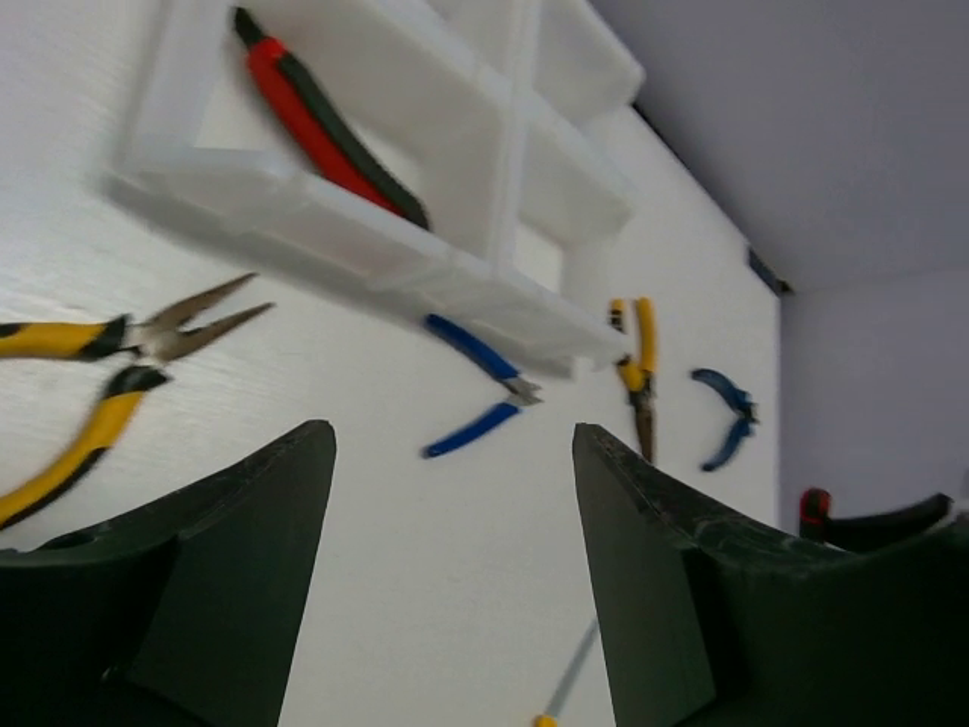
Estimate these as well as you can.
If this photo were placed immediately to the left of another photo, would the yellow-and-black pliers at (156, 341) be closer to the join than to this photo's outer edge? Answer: no
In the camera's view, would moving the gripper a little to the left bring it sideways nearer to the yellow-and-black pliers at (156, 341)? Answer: yes
